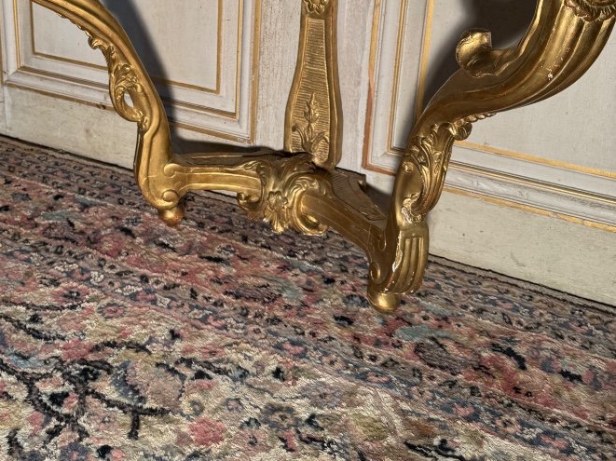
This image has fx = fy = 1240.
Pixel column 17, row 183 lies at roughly 2.3 m from the camera.
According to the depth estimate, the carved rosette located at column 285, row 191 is 2.0 m from the camera.
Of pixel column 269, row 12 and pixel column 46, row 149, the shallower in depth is pixel column 269, row 12.
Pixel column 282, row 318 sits 1.9 m from the camera.
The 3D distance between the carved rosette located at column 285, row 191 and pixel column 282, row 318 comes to 0.2 m.
